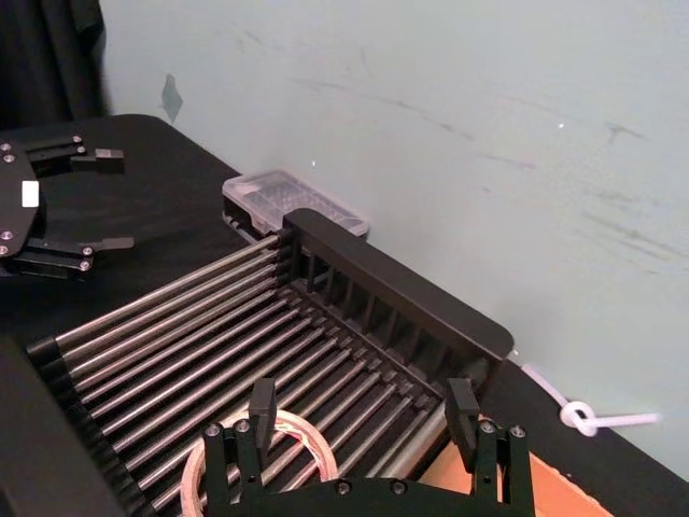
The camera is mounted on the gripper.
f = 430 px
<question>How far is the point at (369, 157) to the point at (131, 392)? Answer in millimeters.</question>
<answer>297 millimetres.</answer>
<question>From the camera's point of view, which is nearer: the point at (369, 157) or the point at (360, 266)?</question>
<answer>The point at (360, 266).</answer>
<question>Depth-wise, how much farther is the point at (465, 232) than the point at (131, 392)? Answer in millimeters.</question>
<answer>75 millimetres.</answer>
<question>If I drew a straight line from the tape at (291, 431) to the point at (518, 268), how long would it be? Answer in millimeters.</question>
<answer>222 millimetres.</answer>
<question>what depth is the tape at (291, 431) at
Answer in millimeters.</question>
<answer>293 millimetres.</answer>
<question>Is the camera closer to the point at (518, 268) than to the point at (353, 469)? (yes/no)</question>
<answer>No.</answer>
